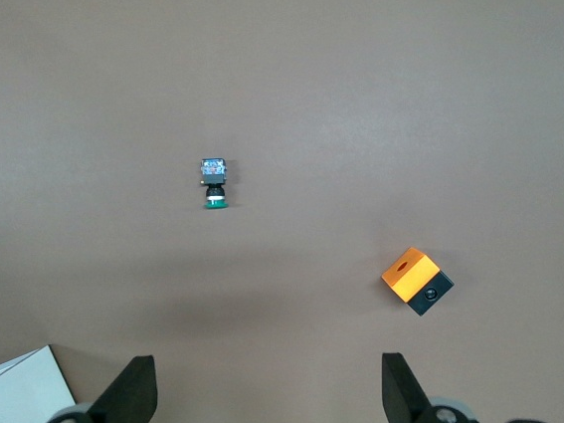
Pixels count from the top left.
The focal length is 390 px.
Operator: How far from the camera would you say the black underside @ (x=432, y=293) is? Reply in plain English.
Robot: Measured from the camera, the black underside @ (x=432, y=293) is 56.7 cm away.
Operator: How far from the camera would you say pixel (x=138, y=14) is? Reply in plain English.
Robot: Measured from the camera, pixel (x=138, y=14) is 62.7 cm away.
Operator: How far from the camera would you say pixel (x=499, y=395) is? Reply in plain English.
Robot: Measured from the camera, pixel (x=499, y=395) is 64.7 cm away.
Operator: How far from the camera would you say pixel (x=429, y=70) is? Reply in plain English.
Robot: Measured from the camera, pixel (x=429, y=70) is 61.2 cm away.
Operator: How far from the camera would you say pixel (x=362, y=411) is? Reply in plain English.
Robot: Measured from the camera, pixel (x=362, y=411) is 66.1 cm away.
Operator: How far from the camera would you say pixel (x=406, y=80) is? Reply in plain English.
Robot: Measured from the camera, pixel (x=406, y=80) is 61.5 cm away.
